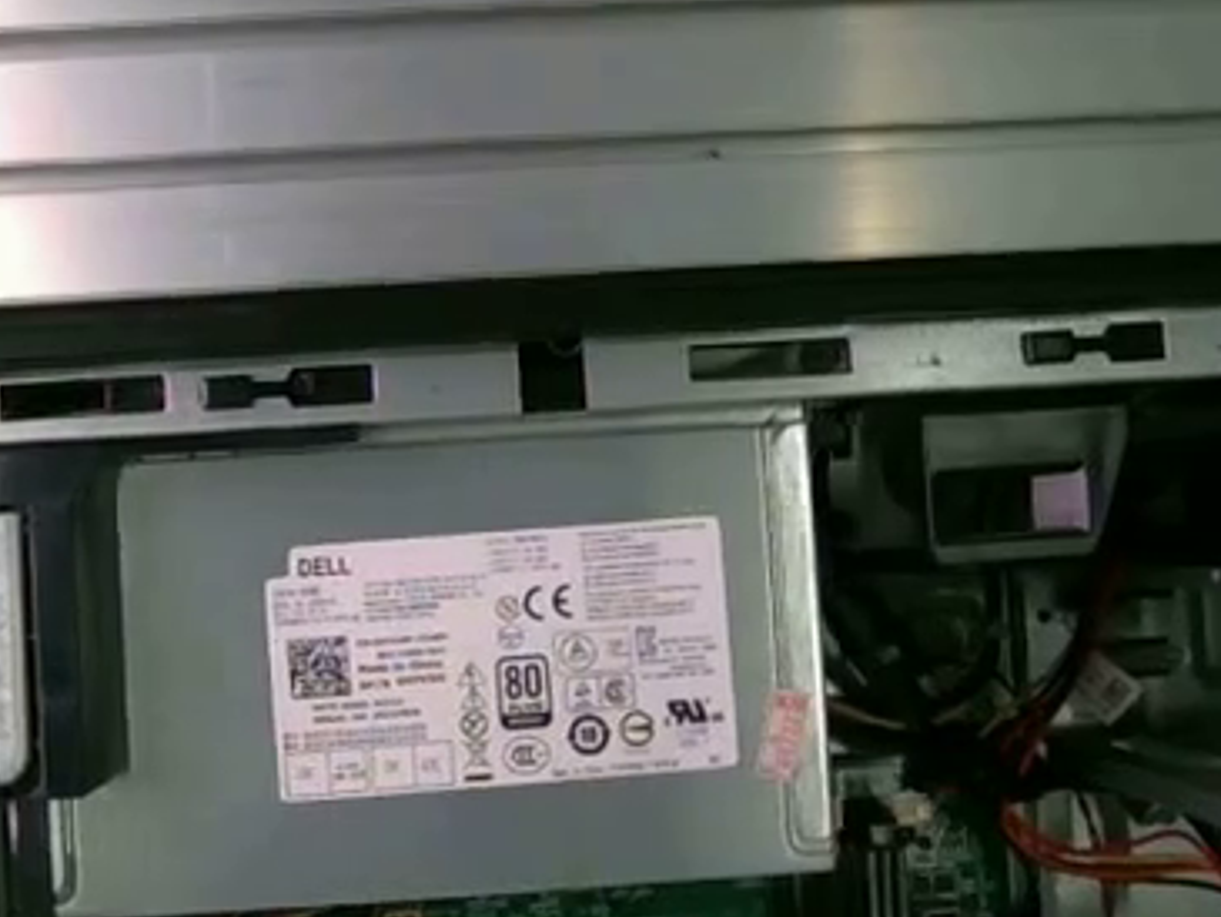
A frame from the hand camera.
narrower than 2 centimetres, the white paper-looking sticker at (510,660)?

no

What would a ruler say the white paper-looking sticker at (510,660) is, lengthwise?

7.6 centimetres

What's the camera depth reading for the white paper-looking sticker at (510,660)?

22.2 centimetres

